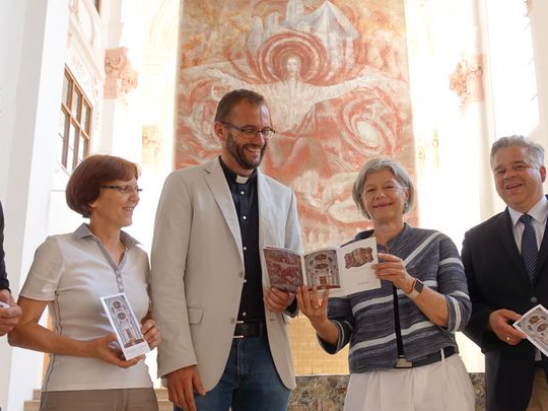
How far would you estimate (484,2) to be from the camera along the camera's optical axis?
14.2m

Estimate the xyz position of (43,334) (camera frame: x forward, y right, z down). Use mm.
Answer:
(2462, -809, 452)

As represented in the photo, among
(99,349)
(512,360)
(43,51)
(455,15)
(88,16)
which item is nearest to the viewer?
(99,349)

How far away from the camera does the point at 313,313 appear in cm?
263

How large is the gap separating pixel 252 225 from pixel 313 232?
13.2m

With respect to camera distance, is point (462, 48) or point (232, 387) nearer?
point (232, 387)

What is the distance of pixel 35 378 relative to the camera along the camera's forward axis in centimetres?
919

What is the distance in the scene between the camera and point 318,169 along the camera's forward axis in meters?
16.6

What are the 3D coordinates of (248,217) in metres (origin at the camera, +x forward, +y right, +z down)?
(2.95, -0.11, 0.05)

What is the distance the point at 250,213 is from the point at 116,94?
12.0 metres

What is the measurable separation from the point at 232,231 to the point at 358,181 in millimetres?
571

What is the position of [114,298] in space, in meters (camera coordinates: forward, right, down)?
(2.42, -0.55, 0.32)

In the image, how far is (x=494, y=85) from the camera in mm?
13692

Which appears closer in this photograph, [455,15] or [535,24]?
[535,24]

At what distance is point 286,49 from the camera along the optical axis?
56.8ft

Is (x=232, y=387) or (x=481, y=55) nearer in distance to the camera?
(x=232, y=387)

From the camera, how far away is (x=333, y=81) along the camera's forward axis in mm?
17199

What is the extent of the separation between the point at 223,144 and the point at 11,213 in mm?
6039

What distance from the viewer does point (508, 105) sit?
1354cm

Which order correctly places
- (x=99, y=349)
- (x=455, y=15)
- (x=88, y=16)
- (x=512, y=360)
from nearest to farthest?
(x=99, y=349)
(x=512, y=360)
(x=88, y=16)
(x=455, y=15)

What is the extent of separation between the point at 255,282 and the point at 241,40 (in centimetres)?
1517

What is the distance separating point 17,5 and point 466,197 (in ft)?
32.2

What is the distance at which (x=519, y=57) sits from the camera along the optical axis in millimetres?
13654
